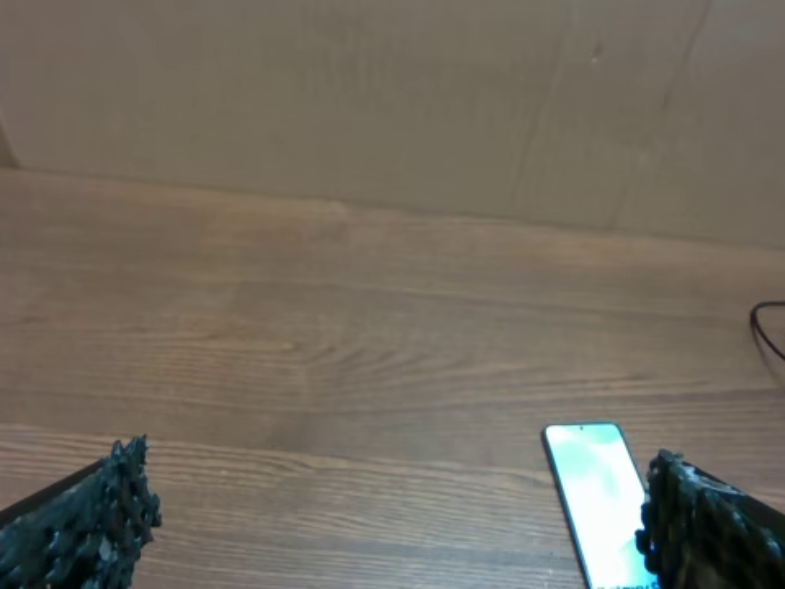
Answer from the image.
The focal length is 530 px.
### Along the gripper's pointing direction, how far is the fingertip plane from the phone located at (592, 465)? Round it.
About 29 cm.

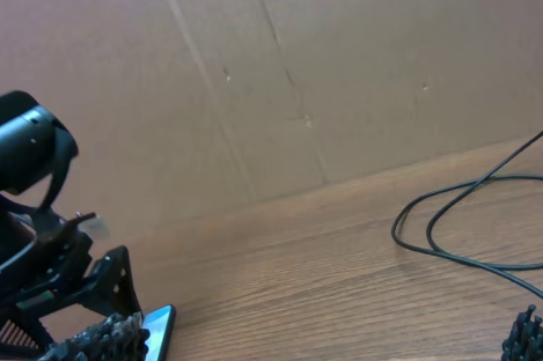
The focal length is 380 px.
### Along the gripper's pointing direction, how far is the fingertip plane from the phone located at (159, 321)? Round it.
About 27 cm.

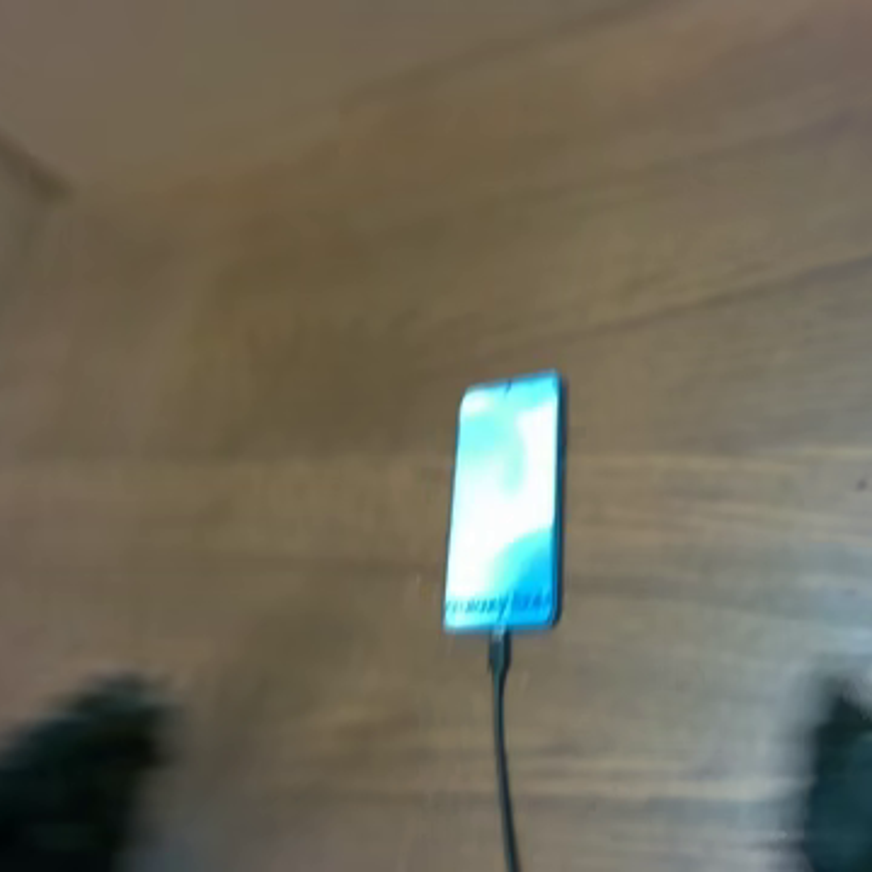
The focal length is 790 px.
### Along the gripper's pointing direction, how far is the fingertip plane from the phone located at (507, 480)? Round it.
About 36 cm.

